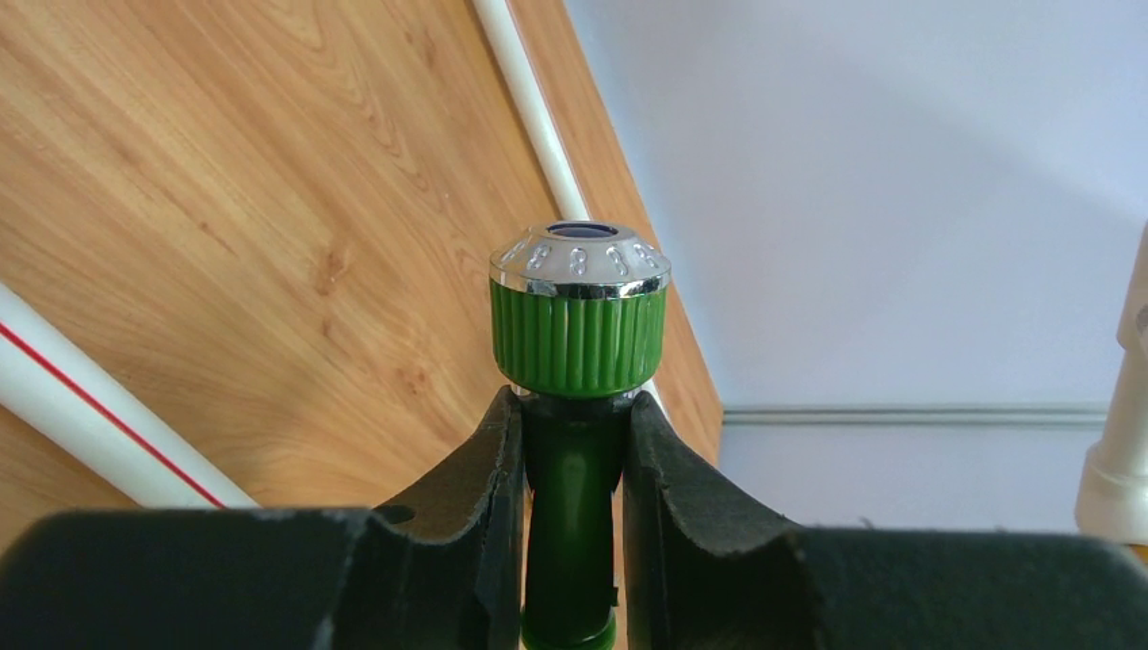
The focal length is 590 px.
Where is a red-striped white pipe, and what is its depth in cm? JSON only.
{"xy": [61, 393], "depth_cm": 19.3}
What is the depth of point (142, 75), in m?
0.24
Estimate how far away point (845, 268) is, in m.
0.80
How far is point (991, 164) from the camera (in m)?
0.64
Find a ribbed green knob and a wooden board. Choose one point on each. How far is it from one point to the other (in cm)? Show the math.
Ribbed green knob: pixel (580, 278), depth ≈ 10.8 cm
Wooden board: pixel (272, 176), depth ≈ 28.7 cm
Difference across the image ≈ 16.7 cm
Depth difference = 28.7 − 10.8 = 17.9 cm
Total distance = √(difference across the image² + depth difference²) = √(16.7² + 17.9²) = 24.5 cm
